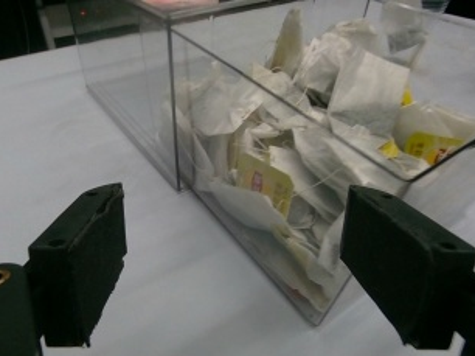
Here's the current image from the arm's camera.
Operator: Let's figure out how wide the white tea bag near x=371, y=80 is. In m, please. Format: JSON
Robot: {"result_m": 0.039}
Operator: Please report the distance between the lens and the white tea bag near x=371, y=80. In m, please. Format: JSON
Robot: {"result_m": 0.192}
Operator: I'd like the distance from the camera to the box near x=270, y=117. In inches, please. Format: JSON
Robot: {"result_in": 7.3}
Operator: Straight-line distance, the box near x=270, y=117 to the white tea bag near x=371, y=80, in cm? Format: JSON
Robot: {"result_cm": 6.4}
